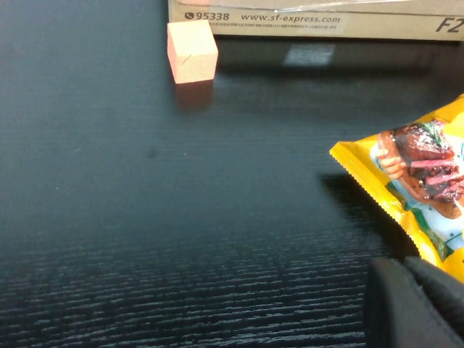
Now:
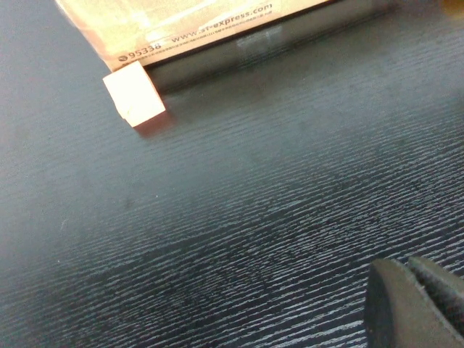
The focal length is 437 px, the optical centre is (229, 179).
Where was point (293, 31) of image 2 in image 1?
[346, 53]
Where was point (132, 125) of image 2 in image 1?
[176, 82]
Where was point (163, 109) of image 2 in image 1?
[211, 77]
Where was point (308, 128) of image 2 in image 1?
[347, 136]
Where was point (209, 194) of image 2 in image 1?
[238, 167]
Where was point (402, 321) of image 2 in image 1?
on the gripper
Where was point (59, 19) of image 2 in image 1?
out of view
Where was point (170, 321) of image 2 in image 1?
[167, 280]
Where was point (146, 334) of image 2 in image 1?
[138, 287]
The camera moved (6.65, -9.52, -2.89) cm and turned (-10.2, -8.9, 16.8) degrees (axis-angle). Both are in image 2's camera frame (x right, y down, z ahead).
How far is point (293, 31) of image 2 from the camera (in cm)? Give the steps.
Match in image 1: (346, 53)
Lens distortion: small
Corrected for the turn = (346, 53) rotated by (10.2, 8.9, -16.8) degrees = (374, -89)
Parallax in y = -89 − 31 = -120 px
Pixels from centre = -89 − 179 = -268 px
Depth = (focal length × move down − pixels from centre × move ahead) / parallax = (437 × (-9.52) − (-268) × (-2.89)) / (-120) = (-4160.24 − 774.52) / (-120) = -4934.76 / (-120) = 41.1 cm
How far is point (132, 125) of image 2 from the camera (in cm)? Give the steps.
Match in image 1: (176, 82)
Lens distortion: small
Corrected for the turn = (176, 82) rotated by (10.2, 8.9, -16.8) degrees = (204, 10)
Parallax in y = 10 − 125 = -115 px
Pixels from centre = 10 − 179 = -169 px
Depth = (focal length × move down − pixels from centre × move ahead) / parallax = (437 × (-9.52) − (-169) × (-2.89)) / (-115) = (-4160.24 − 488.41) / (-115) = -4648.65 / (-115) = 40.4 cm
